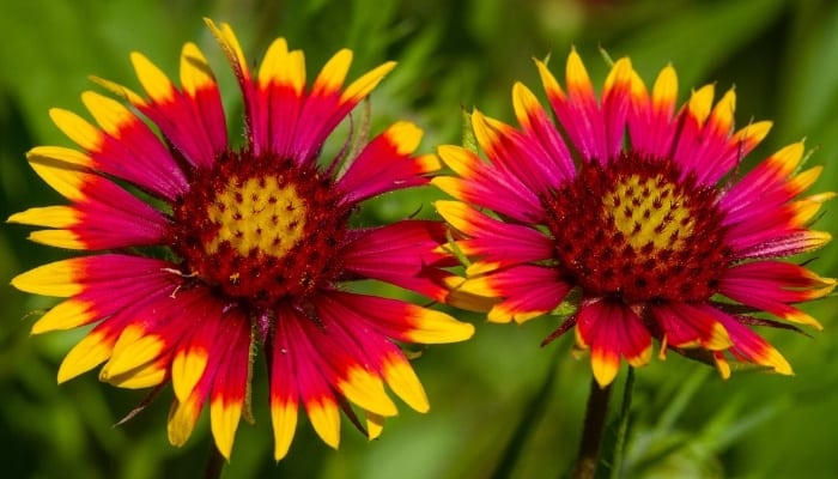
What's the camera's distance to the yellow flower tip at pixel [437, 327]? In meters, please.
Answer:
That's 0.232 meters.
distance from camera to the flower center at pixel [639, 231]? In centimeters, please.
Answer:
Estimated at 24.6 centimeters.
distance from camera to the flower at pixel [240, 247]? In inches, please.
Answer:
The flower at pixel [240, 247] sits about 9.5 inches away.
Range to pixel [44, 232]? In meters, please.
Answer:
The depth is 0.228 meters.
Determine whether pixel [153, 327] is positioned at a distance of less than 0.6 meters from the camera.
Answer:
Yes.
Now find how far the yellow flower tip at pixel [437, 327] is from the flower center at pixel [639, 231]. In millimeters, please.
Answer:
Straight line: 35 millimeters.
